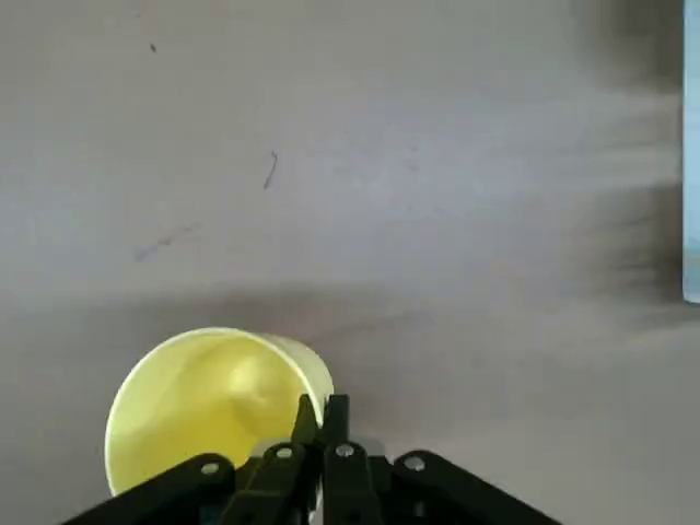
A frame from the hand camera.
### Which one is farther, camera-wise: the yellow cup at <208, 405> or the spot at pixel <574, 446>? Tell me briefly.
The farther one is the spot at pixel <574, 446>.

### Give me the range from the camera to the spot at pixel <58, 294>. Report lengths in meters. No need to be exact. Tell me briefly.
Depth: 0.25 m.

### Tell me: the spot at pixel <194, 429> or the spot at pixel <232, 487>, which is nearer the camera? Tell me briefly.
The spot at pixel <232, 487> is closer to the camera.

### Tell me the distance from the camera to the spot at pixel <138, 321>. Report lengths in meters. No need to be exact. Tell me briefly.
Maybe 0.25 m.

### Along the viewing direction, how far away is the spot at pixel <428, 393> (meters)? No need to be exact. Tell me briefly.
It's about 0.25 m away.

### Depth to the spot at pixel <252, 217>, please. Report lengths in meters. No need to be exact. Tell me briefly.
Looks like 0.25 m.

